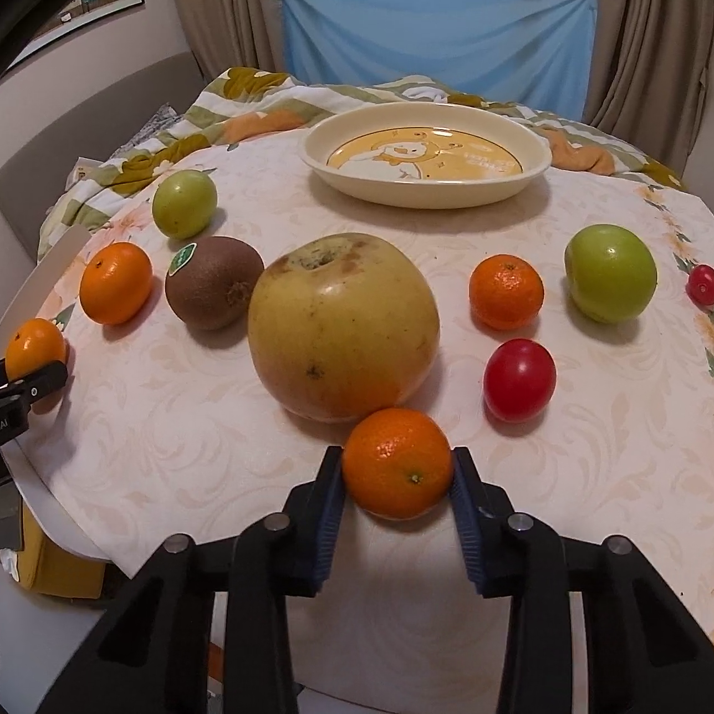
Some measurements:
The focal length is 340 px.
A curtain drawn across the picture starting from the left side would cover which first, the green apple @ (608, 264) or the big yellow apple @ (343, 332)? the big yellow apple
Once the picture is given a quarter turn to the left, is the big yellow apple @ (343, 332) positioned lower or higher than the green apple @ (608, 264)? lower
